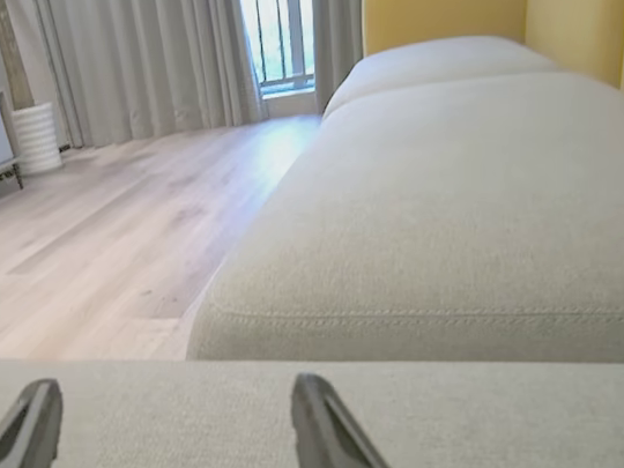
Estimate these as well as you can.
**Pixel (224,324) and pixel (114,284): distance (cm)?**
106.1 cm

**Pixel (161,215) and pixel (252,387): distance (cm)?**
181.2 cm

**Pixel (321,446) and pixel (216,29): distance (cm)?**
375.6 cm

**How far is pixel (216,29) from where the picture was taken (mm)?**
3592 mm

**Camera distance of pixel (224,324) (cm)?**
51.0 cm

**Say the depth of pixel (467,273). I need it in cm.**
50.1 cm

